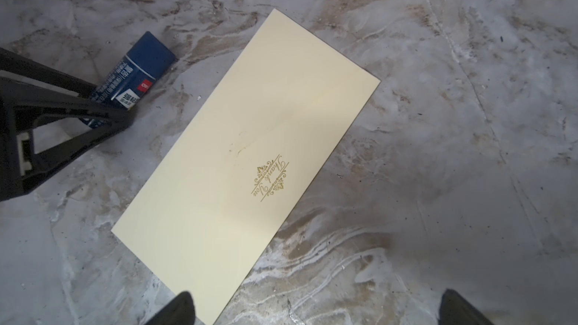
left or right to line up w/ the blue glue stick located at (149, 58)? left
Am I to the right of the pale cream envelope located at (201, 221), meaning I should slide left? Yep.
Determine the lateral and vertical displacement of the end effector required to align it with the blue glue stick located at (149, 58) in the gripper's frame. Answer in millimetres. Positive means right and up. (-134, 67)
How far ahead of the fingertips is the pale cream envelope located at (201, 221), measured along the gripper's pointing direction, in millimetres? 95
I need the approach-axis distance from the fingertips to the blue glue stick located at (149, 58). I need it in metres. 0.156
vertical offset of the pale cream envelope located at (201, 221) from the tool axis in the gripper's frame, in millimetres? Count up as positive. -41
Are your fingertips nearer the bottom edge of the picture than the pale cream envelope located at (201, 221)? Yep.
